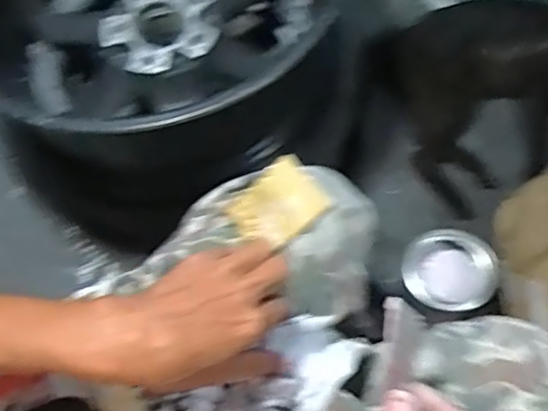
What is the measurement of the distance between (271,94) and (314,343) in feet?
1.37

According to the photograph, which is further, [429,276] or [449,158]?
[449,158]

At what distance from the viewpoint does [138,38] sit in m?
0.82

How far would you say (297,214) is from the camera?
53.0 cm

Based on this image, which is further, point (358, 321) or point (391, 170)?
point (391, 170)

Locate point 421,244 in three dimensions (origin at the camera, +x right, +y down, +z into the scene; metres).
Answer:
(0.192, 0.050, 0.795)

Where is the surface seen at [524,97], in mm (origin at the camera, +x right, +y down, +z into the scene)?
(402, -173, 982)

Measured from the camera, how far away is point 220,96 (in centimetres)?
58.6

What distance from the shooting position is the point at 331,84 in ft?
2.75

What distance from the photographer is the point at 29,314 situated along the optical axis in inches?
15.84

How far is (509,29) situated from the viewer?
0.97m

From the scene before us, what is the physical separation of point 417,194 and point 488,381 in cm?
59.9

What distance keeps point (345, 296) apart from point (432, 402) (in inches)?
7.96

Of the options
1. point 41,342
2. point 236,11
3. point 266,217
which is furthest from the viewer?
point 236,11

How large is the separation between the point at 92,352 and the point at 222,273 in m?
0.10

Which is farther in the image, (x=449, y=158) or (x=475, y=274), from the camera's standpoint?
(x=449, y=158)

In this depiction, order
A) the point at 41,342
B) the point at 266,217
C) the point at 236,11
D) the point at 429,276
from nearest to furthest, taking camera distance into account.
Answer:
the point at 41,342 < the point at 266,217 < the point at 429,276 < the point at 236,11

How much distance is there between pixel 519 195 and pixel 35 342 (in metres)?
0.68

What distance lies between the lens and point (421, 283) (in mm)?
811

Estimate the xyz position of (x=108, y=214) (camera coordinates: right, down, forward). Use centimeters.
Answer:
(-22.3, 1.2, 83.2)

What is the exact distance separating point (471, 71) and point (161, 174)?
0.52 metres

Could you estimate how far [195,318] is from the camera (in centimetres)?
40.7

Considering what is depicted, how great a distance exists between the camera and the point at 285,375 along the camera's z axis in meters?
0.47
